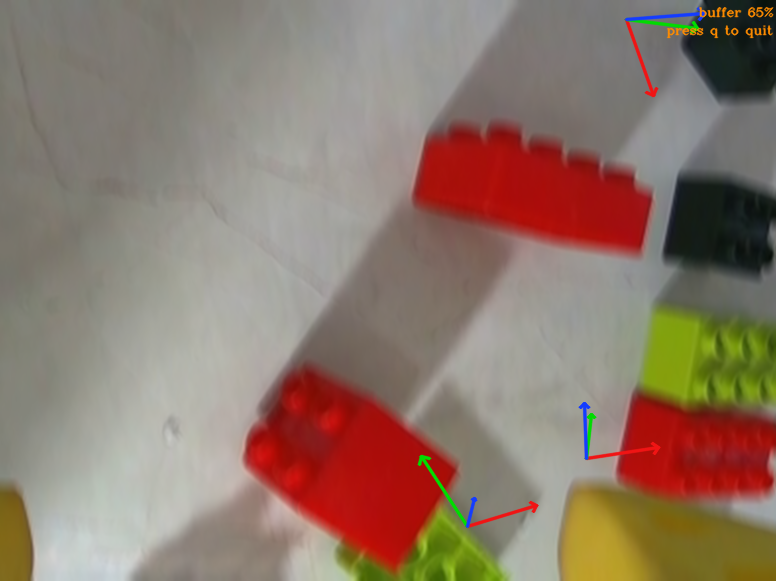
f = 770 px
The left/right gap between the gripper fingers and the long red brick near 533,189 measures six centimetres to the right.
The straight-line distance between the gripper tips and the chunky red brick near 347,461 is nine centimetres.
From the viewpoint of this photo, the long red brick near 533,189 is twenty centimetres away.
